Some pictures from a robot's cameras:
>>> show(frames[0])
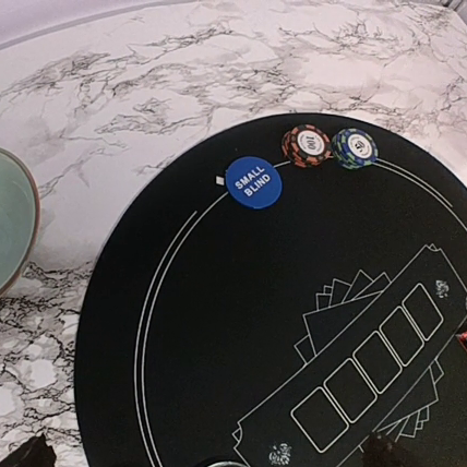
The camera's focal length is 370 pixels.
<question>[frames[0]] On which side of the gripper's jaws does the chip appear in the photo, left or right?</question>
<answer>right</answer>
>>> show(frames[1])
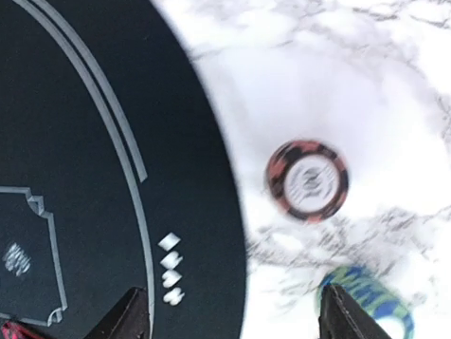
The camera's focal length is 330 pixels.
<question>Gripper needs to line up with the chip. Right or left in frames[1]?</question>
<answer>right</answer>
